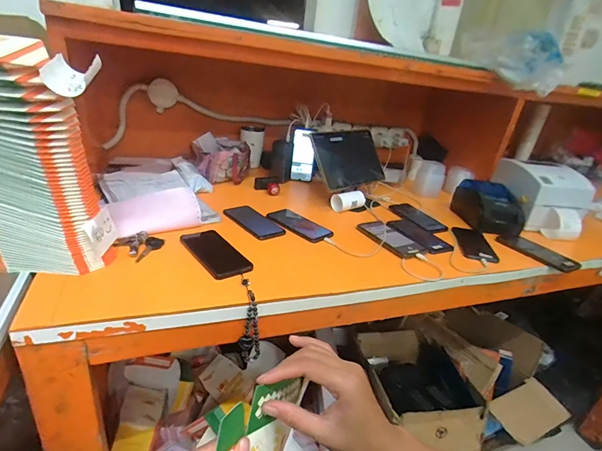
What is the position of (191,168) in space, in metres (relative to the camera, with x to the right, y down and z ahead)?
(-0.313, -0.163, 1.011)

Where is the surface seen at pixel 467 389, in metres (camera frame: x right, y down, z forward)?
(0.455, 0.451, 0.969)

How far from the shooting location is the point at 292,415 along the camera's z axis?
11.64 inches

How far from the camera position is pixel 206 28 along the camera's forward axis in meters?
0.678

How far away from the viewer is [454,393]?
983 mm

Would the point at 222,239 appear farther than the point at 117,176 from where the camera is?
No

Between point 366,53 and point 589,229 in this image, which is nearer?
point 366,53

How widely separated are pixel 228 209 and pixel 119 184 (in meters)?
0.276

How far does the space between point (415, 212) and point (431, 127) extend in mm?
688

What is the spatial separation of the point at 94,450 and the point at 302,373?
0.507 metres

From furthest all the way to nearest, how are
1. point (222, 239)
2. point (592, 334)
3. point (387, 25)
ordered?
point (592, 334)
point (387, 25)
point (222, 239)

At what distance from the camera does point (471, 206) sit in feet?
3.318

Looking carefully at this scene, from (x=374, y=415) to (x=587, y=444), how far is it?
1.569 metres

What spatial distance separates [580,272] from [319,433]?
3.049 ft

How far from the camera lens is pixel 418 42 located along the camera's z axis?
1.329 metres

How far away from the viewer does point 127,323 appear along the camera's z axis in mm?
501

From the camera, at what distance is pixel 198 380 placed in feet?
3.558

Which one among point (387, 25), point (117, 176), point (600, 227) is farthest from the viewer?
point (387, 25)

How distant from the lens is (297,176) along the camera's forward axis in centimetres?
117.3

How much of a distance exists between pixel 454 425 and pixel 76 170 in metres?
1.017

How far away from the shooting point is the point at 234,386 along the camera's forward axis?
1.065 meters

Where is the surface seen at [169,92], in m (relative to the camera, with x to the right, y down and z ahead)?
(-0.387, -0.393, 1.043)

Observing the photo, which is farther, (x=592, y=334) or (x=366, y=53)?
(x=592, y=334)
